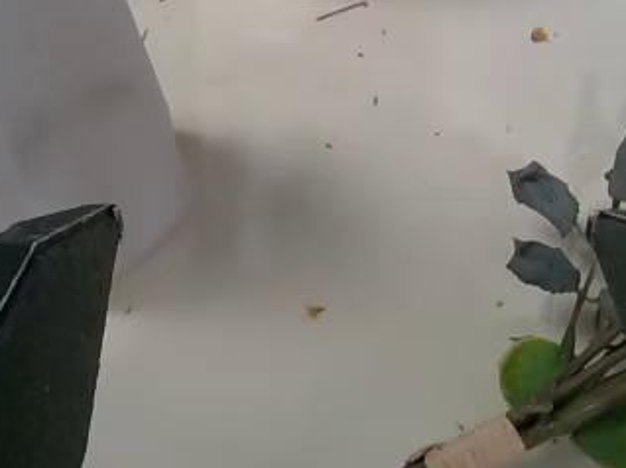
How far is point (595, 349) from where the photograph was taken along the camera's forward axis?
0.218 metres

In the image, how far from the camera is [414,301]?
248mm

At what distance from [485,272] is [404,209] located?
35mm

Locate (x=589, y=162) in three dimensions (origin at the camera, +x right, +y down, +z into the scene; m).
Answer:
(0.101, -0.026, 0.284)

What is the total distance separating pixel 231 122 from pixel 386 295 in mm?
90

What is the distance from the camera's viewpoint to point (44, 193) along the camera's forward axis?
20.8cm

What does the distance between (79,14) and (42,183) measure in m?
0.049

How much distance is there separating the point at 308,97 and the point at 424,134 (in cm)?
4.7

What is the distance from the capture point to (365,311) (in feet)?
0.806

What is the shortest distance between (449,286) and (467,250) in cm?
1.5

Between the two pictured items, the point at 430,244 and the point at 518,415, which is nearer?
the point at 518,415

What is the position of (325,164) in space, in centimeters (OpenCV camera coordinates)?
(0.5, -2.5, 27.9)

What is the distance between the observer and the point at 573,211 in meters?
0.258

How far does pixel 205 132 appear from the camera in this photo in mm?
285

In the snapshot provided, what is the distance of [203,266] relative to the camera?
25.2 cm

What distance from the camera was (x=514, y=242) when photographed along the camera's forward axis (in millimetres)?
259

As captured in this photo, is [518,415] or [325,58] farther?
[325,58]

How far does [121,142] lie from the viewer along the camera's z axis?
0.702ft

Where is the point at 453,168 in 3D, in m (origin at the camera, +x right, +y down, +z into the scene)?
(0.051, -0.024, 0.280)

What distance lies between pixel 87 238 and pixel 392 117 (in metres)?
0.213
